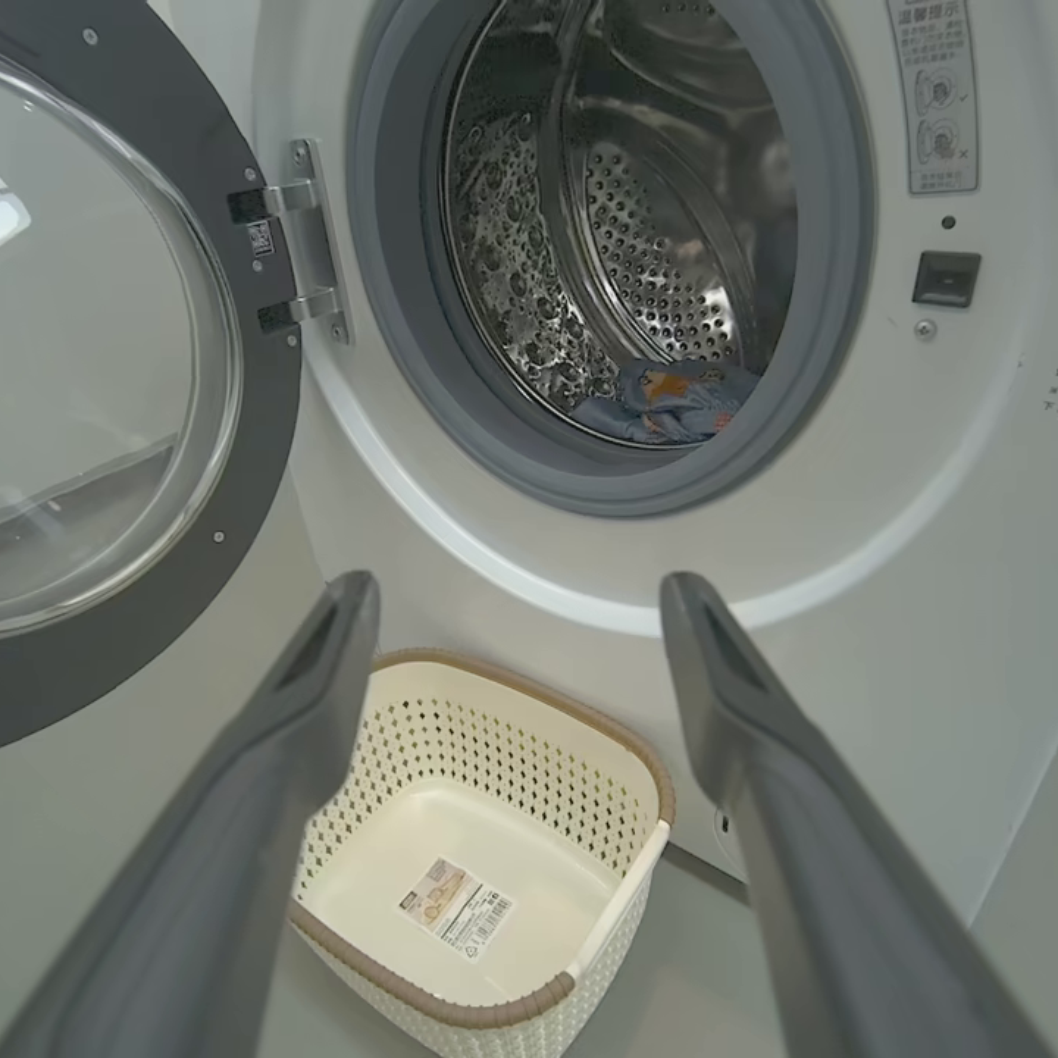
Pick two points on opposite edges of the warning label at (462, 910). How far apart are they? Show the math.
True span ≈ 7.1 cm
Edge pixels: (419, 880), (496, 934)
Span in the image = √((496 - 419)² + (934 - 880)²) = 94 px
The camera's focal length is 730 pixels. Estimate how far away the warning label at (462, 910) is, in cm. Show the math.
Distance = focal length × true span / span in the image = 730 × 7.1 / 94 = 55.1 cm
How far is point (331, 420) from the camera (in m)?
0.557
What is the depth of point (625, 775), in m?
0.501
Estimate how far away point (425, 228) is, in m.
0.489
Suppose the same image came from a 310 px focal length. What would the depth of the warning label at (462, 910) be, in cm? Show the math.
Distance = focal length × true span / span in the image = 310 × 7.1 / 94 = 23.4 cm
